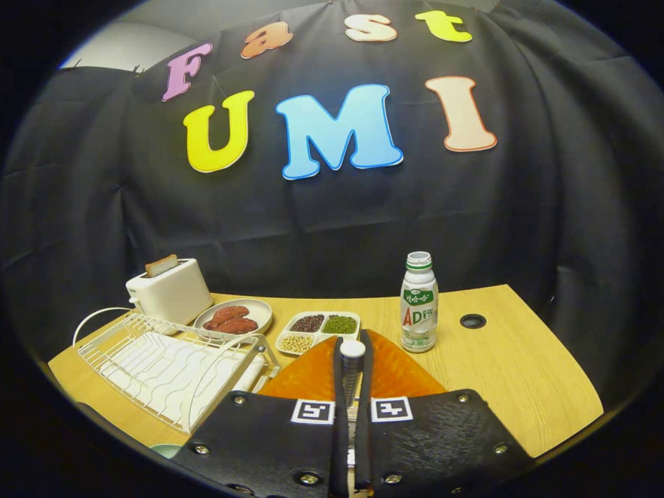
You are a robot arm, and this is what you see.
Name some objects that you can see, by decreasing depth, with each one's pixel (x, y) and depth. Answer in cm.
1. yellow letter U: [201, 157], 64.9 cm
2. blue letter M: [362, 114], 59.5 cm
3. round plate: [260, 311], 55.1 cm
4. reddish-brown food: [222, 315], 51.0 cm
5. white toaster: [179, 294], 47.7 cm
6. reddish-brown food: [235, 325], 46.5 cm
7. bread slice: [153, 269], 45.4 cm
8. white plastic bottle: [419, 290], 33.1 cm

